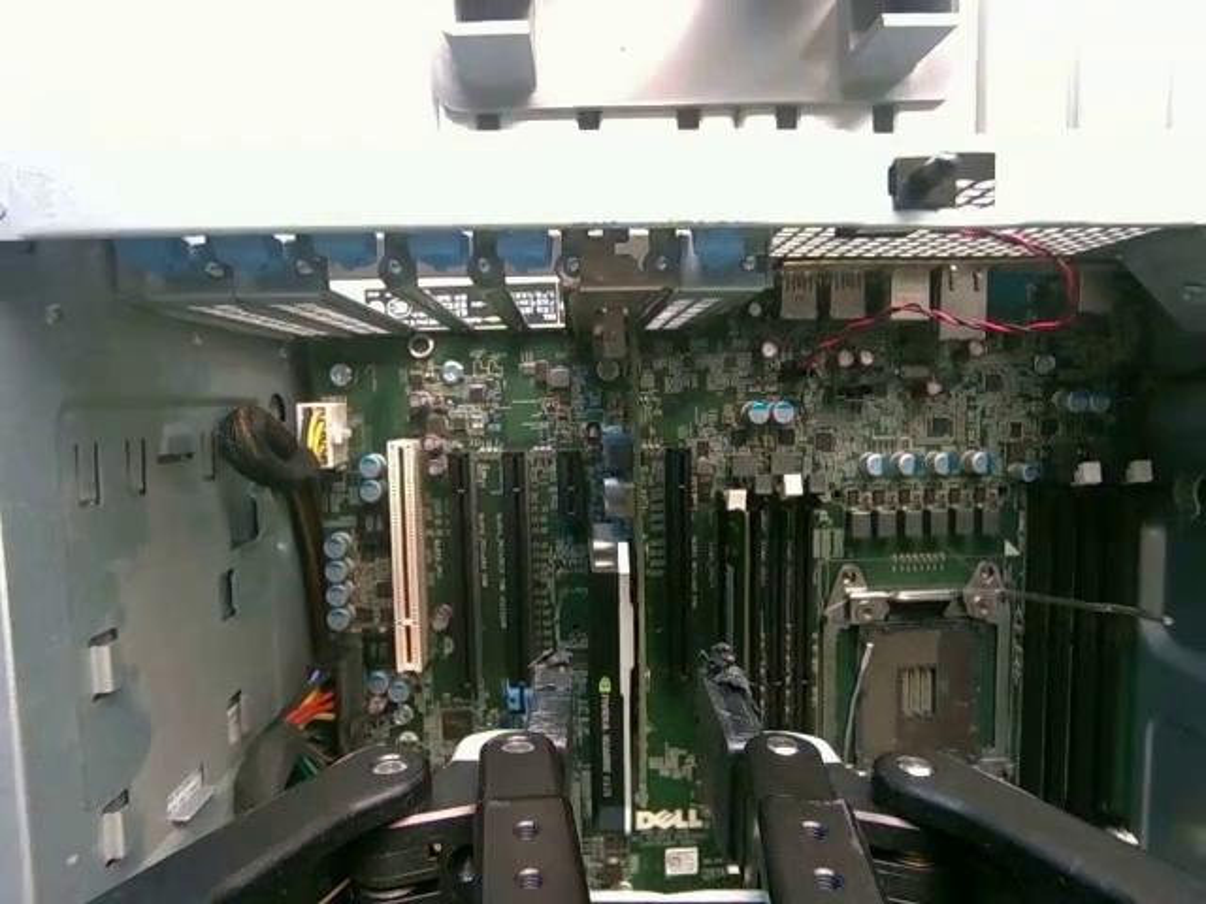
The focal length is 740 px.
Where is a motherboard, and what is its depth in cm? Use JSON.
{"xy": [626, 500], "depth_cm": 22.0}
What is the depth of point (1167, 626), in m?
0.287
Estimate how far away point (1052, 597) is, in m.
0.267
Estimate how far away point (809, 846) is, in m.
0.081
